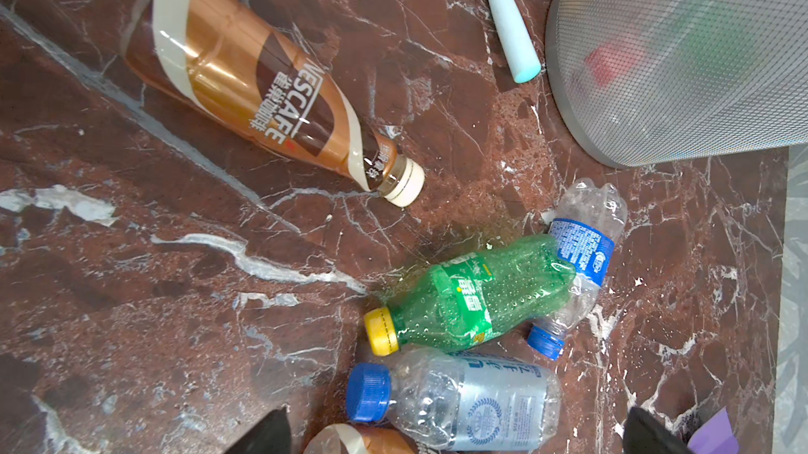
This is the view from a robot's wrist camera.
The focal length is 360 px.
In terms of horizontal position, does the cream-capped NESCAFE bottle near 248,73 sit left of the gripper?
yes
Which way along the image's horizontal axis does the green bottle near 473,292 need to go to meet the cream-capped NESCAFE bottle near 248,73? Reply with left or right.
left
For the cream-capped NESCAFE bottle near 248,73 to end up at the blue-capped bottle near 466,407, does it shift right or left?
right
